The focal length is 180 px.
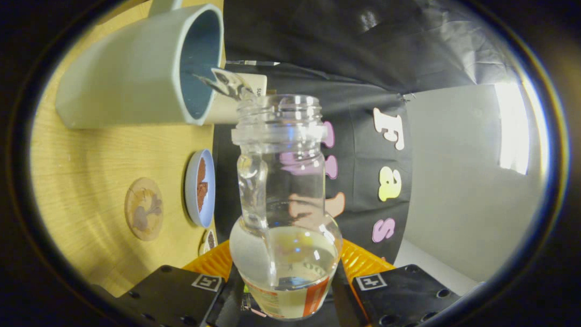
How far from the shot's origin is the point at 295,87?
2.892ft

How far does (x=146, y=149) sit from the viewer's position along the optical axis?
15.7cm

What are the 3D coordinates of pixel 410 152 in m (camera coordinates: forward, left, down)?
(1.232, -1.006, -0.108)

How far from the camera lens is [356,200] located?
3.114 feet

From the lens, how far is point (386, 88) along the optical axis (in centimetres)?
109.3

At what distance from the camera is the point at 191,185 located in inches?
10.54

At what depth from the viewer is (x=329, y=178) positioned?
34.80 inches

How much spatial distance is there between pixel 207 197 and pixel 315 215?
0.400 metres

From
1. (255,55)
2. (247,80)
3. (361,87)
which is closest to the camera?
(247,80)

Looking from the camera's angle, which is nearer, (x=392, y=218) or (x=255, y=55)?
(x=255, y=55)

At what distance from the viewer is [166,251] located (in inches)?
6.71

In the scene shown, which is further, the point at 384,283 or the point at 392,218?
the point at 392,218

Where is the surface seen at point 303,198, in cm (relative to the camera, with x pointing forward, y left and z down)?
(8.1, -0.6, 1.9)

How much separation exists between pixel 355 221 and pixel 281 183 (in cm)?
101.8

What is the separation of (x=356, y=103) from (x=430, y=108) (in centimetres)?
83.5

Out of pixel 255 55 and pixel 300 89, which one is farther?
pixel 300 89

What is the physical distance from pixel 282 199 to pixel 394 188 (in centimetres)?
129.4

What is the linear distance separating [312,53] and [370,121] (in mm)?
626

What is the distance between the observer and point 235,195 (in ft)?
2.404

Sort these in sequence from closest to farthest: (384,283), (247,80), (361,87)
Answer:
(384,283), (247,80), (361,87)

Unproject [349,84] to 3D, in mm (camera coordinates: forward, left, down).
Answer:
(1007, -389, -600)

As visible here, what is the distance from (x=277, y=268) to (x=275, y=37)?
0.850m

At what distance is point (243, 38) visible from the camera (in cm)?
54.9
